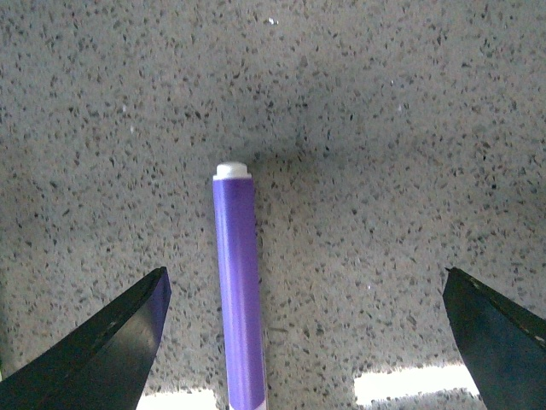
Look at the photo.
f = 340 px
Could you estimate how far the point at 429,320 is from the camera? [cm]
14.4 centimeters
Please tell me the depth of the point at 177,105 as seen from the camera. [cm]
14.1 centimeters
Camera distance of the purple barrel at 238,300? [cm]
13.3 centimeters
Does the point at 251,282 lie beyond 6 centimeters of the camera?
yes
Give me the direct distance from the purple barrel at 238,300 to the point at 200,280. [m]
0.022 meters
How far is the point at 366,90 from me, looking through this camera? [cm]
13.9 centimeters
